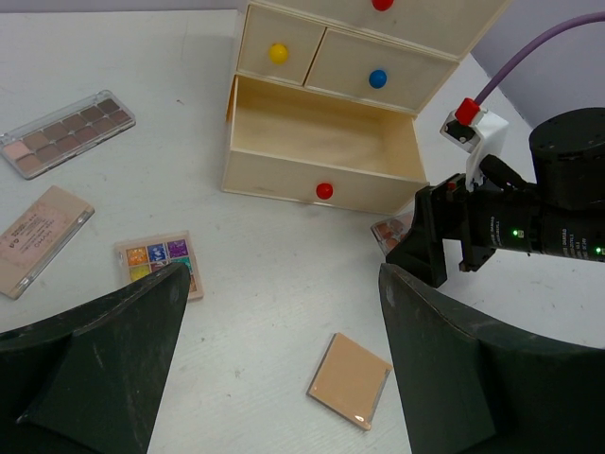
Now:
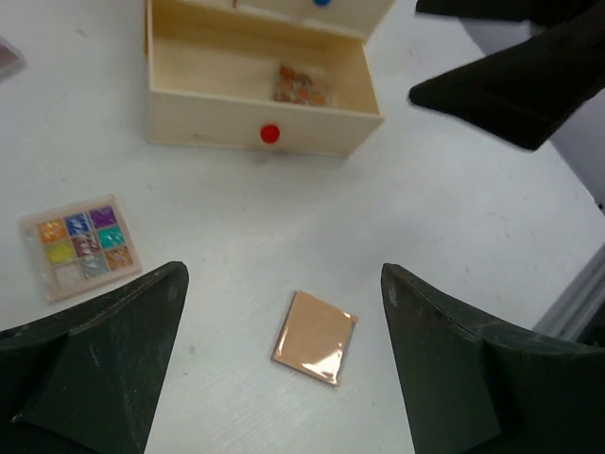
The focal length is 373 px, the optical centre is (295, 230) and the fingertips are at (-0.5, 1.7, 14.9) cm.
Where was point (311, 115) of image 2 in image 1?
[360, 177]
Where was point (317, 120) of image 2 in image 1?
[364, 181]
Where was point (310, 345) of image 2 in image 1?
[344, 386]
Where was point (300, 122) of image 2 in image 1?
[350, 182]
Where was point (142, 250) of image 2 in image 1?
[205, 280]
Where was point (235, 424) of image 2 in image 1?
[268, 450]
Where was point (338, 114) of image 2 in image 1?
[384, 177]
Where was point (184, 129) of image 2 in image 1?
[251, 181]
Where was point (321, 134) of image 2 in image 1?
[369, 194]
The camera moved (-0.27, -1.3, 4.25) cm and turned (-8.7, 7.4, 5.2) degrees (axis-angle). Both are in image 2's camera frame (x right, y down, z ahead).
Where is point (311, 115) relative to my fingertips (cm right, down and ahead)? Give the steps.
Same point in image 1: (360, 177)
Lens distortion: small
Corrected for the turn = (360, 177) rotated by (8.7, -7.4, -5.2) degrees = (305, 115)
Disparity in x = 305 - 311 = -6 px, too small to triangulate
Estimated depth ≈ 35.3 cm
Right of the camera = (x - centre x) × depth / focal length = (311 - 295) × 35.3 / 373 = 1.5 cm
Down from the camera = (y - centre y) × depth / focal length = (115 - 230) × 35.3 / 373 = -10.9 cm
Offset = (right, down, depth) - fingertips = (1.5, -10.9, 35.3) - (-0.5, 1.7, 14.9) = (2.0, -12.6, 20.4) cm
Between the fingers? no
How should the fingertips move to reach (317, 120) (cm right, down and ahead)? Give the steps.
Same point in image 1: (364, 181)
Lens distortion: small
Corrected for the turn = (364, 181) rotated by (8.7, -7.4, -5.2) degrees = (309, 119)
Disparity in x = 309 - 317 = -8 px, too small to triangulate
Estimated depth ≈ 36.1 cm
Right of the camera = (x - centre x) × depth / focal length = (317 - 295) × 36.1 / 373 = 2.1 cm
Down from the camera = (y - centre y) × depth / focal length = (120 - 230) × 36.1 / 373 = -10.6 cm
Offset = (right, down, depth) - fingertips = (2.1, -10.6, 36.1) - (-0.5, 1.7, 14.9) = (2.6, -12.3, 21.2) cm
Between the fingers? no
